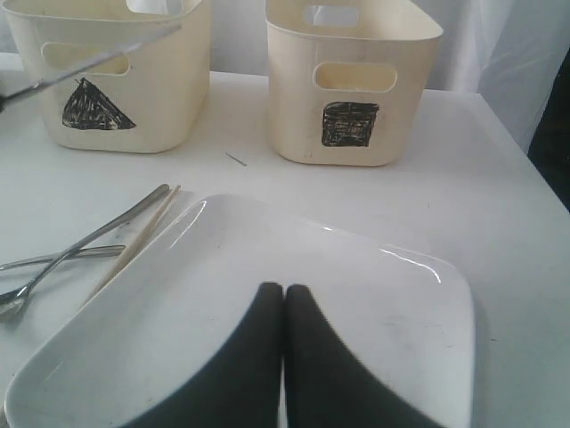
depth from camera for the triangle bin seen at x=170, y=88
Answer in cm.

47.6 cm

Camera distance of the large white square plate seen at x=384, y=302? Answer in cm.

33.8 cm

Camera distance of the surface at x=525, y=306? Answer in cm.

34.9 cm

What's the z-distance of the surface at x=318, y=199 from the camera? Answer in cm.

46.1 cm

